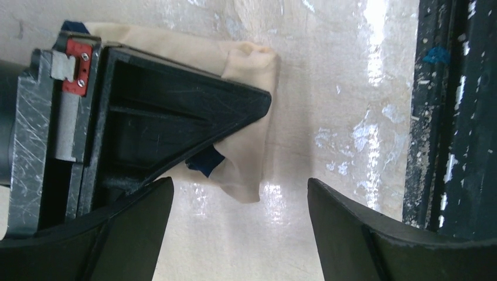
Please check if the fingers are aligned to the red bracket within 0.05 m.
no
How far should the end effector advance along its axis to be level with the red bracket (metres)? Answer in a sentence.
The approach-axis offset between the TCP and the red bracket is 0.006 m.
